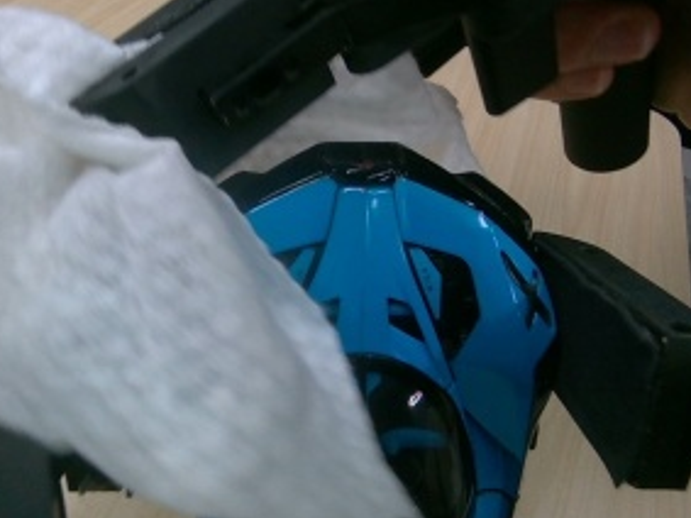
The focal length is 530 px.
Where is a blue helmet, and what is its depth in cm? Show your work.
Position in the image: (401, 238)
Opposite edges: (341, 146), (526, 453)
Apparent size = sqrt((526 - 341)^2 + (453 - 146)^2) = 358 px
Actual size ≈ 6.4 cm
Distance from the camera = focal length * actual size / apparent size = 530 * 6.4 / 358 = 9.5 cm
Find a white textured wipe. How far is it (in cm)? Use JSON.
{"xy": [52, 343], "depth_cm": 6.6}
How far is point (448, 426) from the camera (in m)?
0.088
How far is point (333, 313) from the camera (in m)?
0.087
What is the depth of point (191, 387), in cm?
6.7
